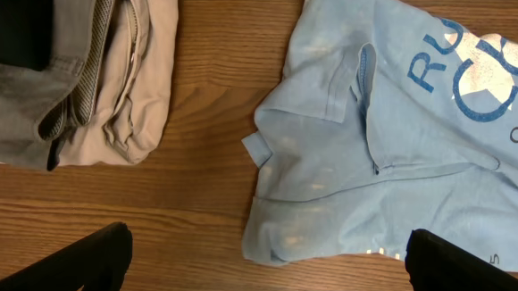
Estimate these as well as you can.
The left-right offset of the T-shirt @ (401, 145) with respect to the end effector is 11.4 centimeters to the right.
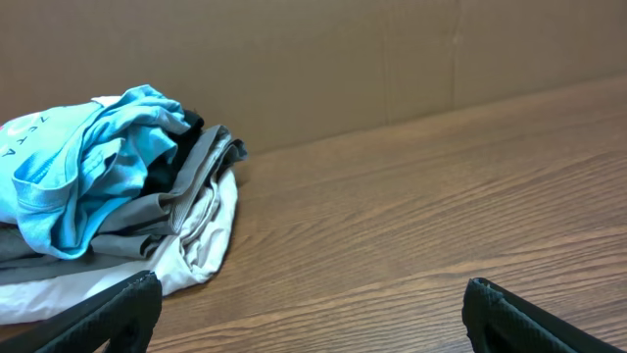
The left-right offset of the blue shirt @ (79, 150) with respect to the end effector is 21.3 centimeters to the left.
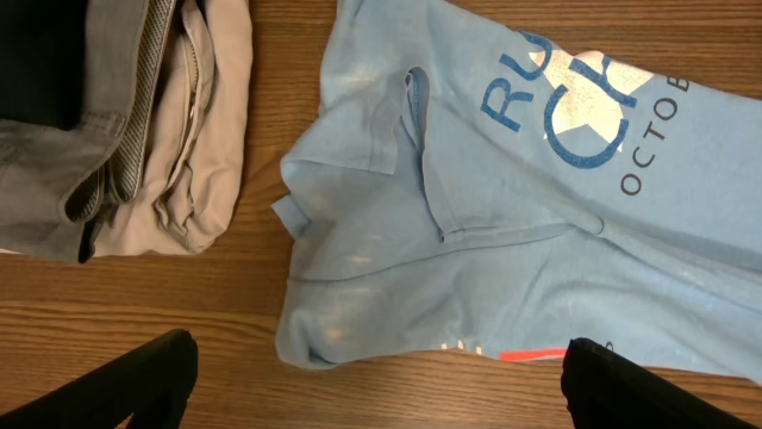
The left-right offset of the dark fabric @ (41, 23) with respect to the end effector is 15.0 centimeters to the left.
